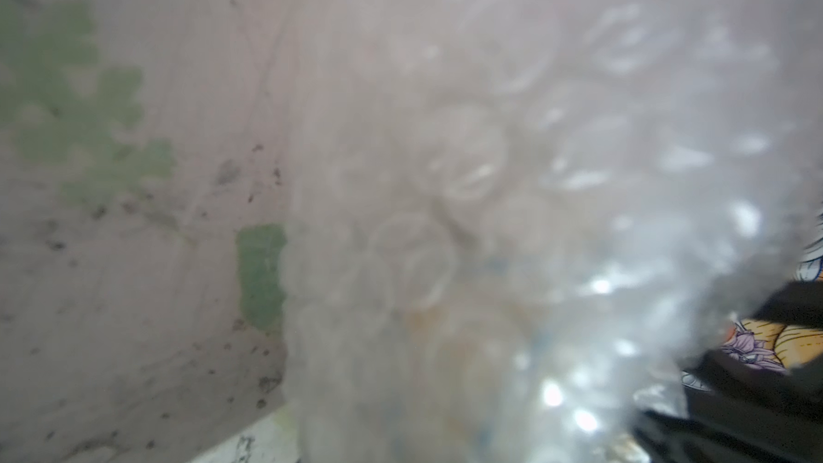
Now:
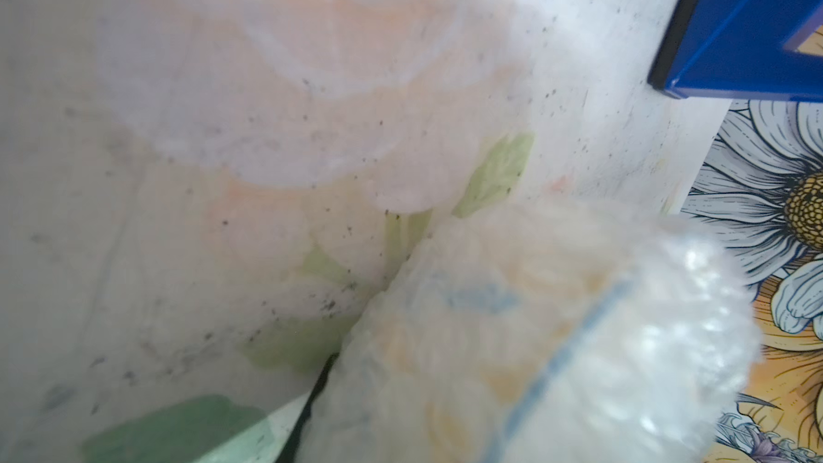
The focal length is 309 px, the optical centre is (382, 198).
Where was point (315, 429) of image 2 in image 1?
moved
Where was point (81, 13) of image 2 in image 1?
out of view
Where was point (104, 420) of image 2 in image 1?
[258, 211]
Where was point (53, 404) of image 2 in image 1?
[226, 174]
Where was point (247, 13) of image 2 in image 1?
out of view
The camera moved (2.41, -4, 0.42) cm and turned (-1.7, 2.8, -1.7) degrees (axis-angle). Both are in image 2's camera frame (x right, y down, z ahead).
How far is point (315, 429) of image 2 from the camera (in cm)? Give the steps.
Same point in image 1: it moved, so can't triangulate
Depth by eye ≈ 6.6 cm
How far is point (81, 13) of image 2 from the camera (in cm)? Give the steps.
Same point in image 1: out of view, so can't triangulate
Depth by eye ≈ 3.9 cm
